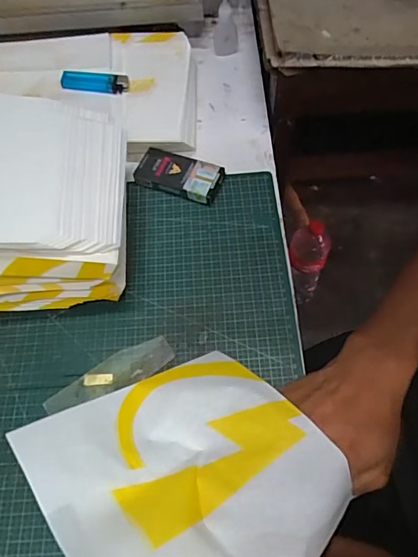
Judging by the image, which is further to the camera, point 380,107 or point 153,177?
point 380,107

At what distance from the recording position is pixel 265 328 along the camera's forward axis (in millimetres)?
431

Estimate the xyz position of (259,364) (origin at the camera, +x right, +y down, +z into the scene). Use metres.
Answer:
(0.047, 0.081, 0.415)

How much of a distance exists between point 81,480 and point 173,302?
8.34 inches

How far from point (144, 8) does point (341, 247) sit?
833 millimetres

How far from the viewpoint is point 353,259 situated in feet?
3.952

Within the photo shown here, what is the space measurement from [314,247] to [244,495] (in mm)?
742

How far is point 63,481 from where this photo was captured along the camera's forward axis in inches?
10.34

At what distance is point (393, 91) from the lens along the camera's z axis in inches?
20.83

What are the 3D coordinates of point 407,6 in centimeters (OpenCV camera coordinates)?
(24.0, -32.9, 53.2)

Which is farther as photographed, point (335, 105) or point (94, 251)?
point (335, 105)

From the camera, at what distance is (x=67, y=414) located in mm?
301

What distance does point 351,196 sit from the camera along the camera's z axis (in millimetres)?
1274

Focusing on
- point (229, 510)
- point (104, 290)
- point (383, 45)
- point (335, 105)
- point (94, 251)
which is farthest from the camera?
point (335, 105)

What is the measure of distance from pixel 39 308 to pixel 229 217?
0.222m

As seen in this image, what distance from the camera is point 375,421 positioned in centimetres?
30.4

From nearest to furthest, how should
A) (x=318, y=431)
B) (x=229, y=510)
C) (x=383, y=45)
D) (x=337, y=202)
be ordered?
(x=229, y=510) < (x=318, y=431) < (x=383, y=45) < (x=337, y=202)

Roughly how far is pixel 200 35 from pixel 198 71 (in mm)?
73

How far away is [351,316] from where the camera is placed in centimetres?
113.9

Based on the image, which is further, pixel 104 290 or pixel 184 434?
pixel 104 290

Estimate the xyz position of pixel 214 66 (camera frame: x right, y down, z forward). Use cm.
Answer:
(0.8, -29.9, 62.1)

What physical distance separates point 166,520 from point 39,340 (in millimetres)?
249

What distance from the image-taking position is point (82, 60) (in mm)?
558
